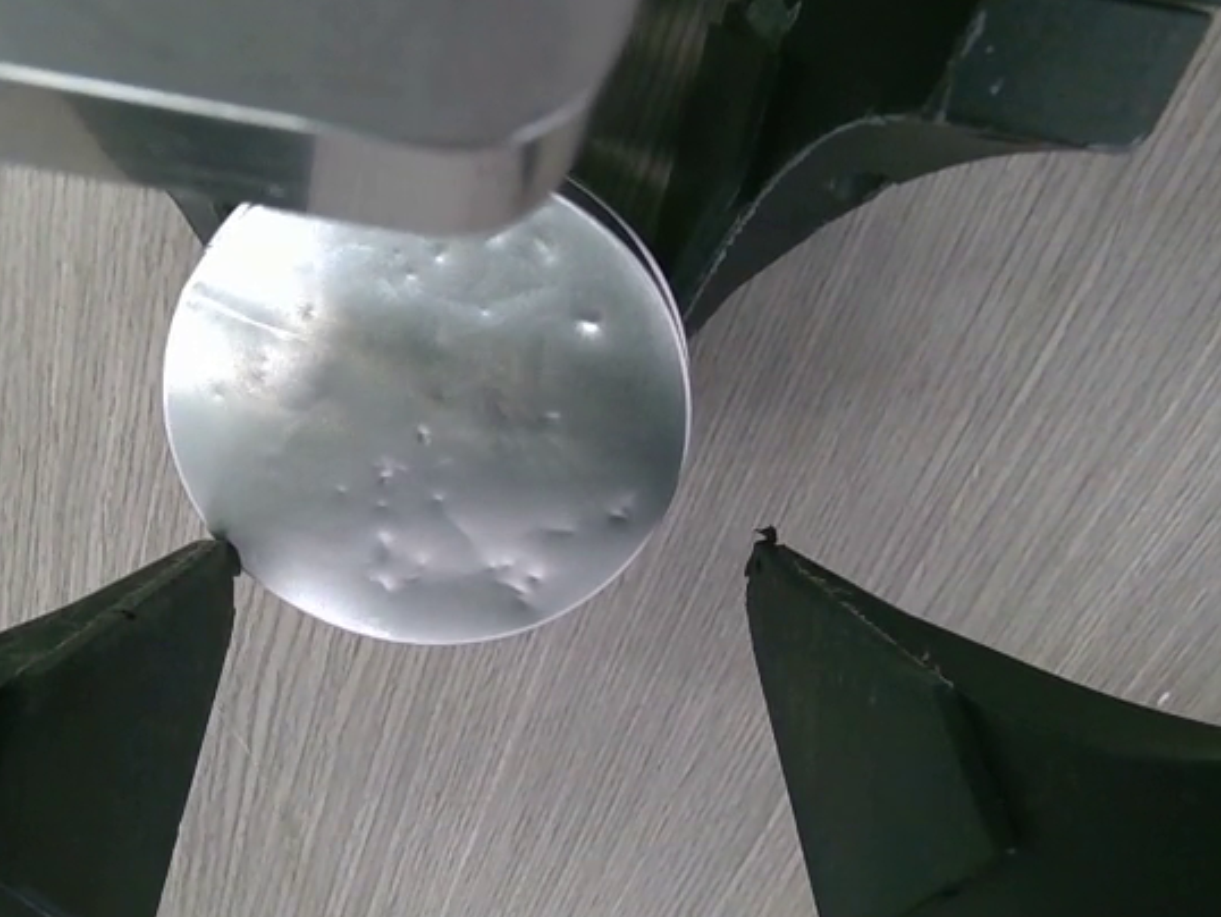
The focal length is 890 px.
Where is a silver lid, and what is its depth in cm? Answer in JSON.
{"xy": [430, 432], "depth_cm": 13.7}
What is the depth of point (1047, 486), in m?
0.217
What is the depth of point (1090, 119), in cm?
7.9
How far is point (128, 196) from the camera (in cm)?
18.6
